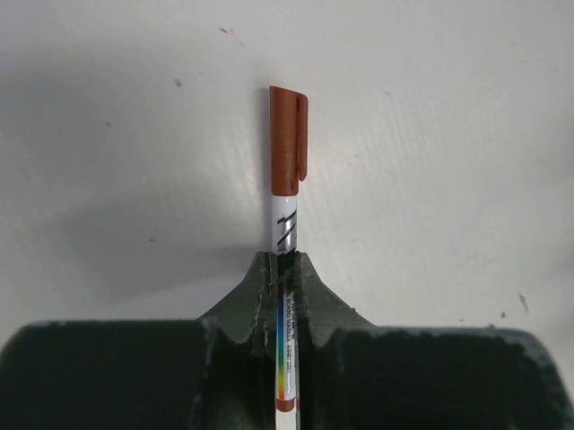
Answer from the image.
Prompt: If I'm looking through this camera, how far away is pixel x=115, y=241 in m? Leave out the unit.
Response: 0.134

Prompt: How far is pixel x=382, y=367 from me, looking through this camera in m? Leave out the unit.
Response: 0.031

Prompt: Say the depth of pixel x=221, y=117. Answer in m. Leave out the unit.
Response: 0.138

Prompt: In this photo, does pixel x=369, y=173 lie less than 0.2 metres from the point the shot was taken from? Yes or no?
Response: yes

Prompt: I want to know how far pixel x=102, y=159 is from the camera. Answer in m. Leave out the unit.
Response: 0.128

